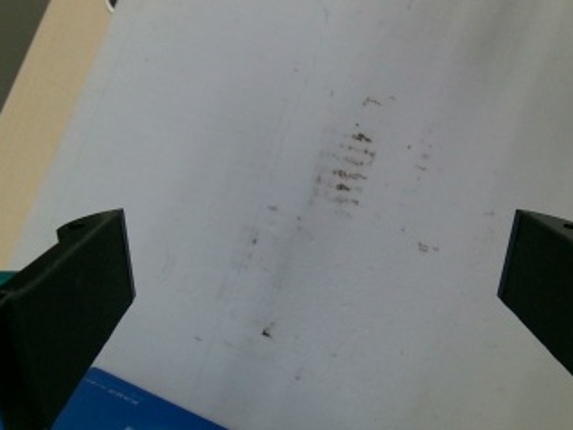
What is the distance between the camera and the surface at 444,162 in m? No need to be exact. Just the number.
Answer:
0.32
How far away from the viewer does the surface at 256,355 sit in m? No need to be exact. Just the number.
Answer:
0.32
Tell me the distance between the surface at 468,92 and the surface at 321,146. Report lengths in m. No need to be exact. Just the number.
Answer:
0.13
